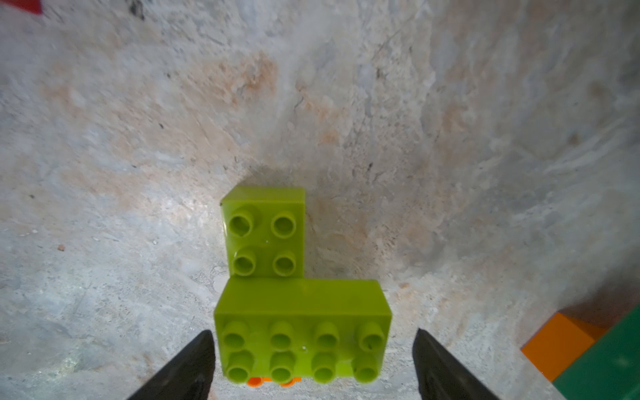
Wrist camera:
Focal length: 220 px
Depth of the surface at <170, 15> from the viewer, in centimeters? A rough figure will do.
8

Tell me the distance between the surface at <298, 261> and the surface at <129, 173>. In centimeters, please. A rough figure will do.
8

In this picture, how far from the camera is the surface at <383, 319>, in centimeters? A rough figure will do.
8

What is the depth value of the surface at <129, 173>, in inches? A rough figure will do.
4

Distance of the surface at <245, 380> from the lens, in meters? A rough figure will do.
0.08

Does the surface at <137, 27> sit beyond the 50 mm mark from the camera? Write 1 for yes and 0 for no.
1

